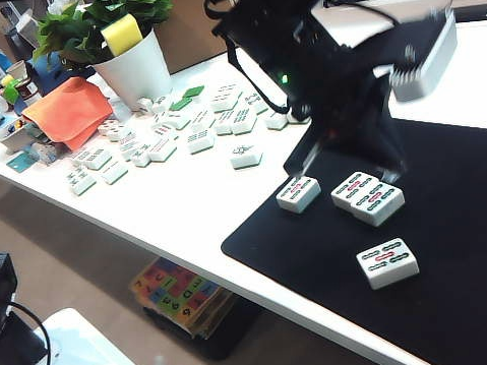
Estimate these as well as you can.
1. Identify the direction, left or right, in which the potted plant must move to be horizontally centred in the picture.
right
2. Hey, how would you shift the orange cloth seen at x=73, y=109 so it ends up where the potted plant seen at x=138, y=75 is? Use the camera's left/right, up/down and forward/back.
5.8 inches right, 2.4 inches up, 1.7 inches back
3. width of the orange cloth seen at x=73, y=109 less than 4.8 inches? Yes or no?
no
